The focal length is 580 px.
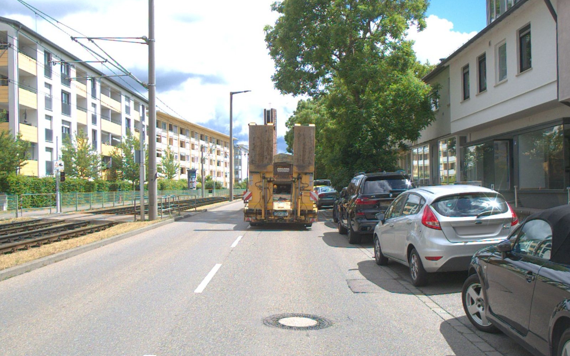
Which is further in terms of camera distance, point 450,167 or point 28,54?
point 28,54

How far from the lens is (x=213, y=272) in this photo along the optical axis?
398 inches

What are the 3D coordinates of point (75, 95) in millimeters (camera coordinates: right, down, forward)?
(-20932, -7844, 57775)

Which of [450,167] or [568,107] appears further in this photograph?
[450,167]

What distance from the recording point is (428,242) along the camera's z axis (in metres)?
8.50

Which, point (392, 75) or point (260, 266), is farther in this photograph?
point (392, 75)

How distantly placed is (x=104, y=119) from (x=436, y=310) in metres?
64.0

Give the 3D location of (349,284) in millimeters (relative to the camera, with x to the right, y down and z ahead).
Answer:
(1010, 1601, 9029)

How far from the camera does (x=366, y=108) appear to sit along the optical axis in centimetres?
2719

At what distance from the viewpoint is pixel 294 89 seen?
31.0 meters

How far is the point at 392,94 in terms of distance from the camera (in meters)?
28.3

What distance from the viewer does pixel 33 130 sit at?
48540 millimetres

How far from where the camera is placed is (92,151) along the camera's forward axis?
5300cm

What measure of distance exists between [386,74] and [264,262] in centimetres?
2148

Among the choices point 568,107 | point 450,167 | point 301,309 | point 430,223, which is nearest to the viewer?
point 301,309

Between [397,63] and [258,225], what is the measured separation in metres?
9.95

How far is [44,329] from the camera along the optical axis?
6186 mm

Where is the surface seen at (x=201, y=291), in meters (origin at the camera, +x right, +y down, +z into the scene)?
(-1.21, 1.57, 8.34)

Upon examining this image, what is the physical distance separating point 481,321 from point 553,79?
12330 millimetres

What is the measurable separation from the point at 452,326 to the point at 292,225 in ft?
50.8

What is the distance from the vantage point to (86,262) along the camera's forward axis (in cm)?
1134

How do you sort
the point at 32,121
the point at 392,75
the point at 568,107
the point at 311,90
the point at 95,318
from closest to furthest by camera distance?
the point at 95,318
the point at 568,107
the point at 392,75
the point at 311,90
the point at 32,121

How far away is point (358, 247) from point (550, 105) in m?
8.14
